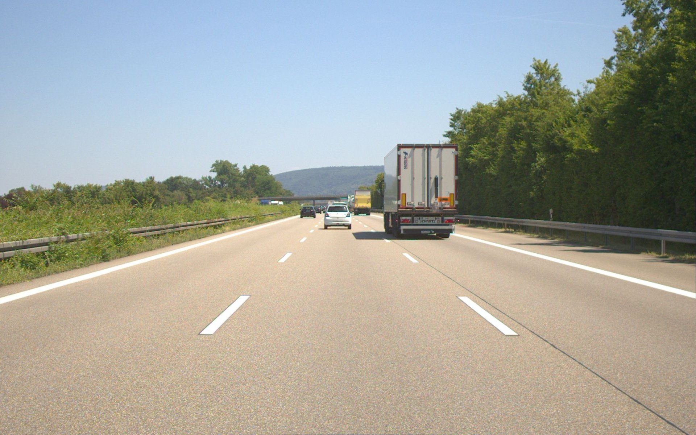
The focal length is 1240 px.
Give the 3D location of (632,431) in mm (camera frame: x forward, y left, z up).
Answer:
(8324, -1918, -1457)

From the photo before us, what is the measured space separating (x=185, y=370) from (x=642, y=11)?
3750cm

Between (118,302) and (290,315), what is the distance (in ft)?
10.8

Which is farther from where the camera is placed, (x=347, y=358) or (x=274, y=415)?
(x=347, y=358)

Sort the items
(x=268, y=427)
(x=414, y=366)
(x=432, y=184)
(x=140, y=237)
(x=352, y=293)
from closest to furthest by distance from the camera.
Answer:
(x=268, y=427), (x=414, y=366), (x=352, y=293), (x=140, y=237), (x=432, y=184)

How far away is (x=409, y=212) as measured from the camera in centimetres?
5207

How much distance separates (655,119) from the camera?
151ft

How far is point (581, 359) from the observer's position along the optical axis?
12142 mm

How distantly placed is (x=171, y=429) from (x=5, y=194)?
62.6ft

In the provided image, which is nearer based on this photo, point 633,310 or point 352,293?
point 633,310

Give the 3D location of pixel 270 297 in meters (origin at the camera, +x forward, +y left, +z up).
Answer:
(19.99, 1.20, -1.34)

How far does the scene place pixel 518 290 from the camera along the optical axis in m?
21.4

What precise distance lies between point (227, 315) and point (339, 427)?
27.5 ft

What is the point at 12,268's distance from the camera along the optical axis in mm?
23181

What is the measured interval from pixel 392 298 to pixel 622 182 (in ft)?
121

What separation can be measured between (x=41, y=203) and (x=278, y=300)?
14.2m

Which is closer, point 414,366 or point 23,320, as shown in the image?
point 414,366

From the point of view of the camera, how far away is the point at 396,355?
12.5 metres

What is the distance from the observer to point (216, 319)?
52.7 ft

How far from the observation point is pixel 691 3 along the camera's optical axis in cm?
3996

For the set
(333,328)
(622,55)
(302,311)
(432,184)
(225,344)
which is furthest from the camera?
(622,55)

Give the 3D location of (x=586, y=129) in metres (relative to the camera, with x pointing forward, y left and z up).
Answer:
(62.18, -12.07, 4.15)

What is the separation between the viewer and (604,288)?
73.5 ft
